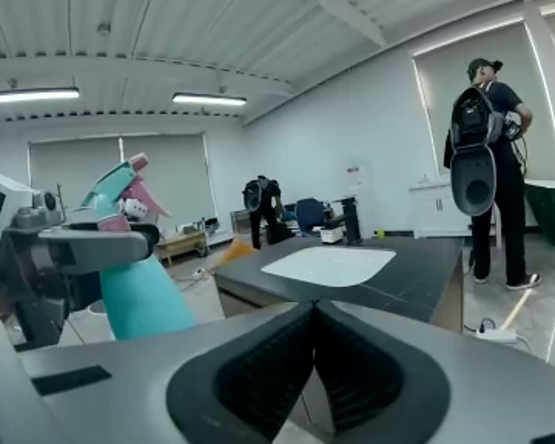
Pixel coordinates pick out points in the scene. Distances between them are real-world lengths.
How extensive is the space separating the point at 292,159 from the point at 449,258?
4.180 m

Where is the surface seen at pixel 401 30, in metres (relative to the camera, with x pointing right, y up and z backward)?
(1.591, 2.525, -2.163)

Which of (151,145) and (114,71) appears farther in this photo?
(151,145)

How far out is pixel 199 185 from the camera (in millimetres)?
4948

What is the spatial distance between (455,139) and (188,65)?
3296mm

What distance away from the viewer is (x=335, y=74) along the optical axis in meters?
3.356

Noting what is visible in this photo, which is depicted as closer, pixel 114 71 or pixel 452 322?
pixel 452 322

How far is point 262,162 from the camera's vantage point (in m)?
5.164

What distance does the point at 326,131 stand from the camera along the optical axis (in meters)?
3.767

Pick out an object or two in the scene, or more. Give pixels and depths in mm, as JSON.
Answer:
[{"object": "bottle", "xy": [136, 287], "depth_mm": 198}]

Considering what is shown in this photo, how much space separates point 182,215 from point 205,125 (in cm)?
197.9

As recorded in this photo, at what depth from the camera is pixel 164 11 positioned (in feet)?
5.471

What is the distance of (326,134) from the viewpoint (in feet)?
12.406

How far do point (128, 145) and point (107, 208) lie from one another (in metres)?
4.974

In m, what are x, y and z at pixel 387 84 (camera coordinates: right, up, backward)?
(1.593, 2.014, -2.788)

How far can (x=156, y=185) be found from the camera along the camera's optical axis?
4.469 m

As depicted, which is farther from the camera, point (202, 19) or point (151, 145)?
point (151, 145)

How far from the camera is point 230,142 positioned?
514.3cm
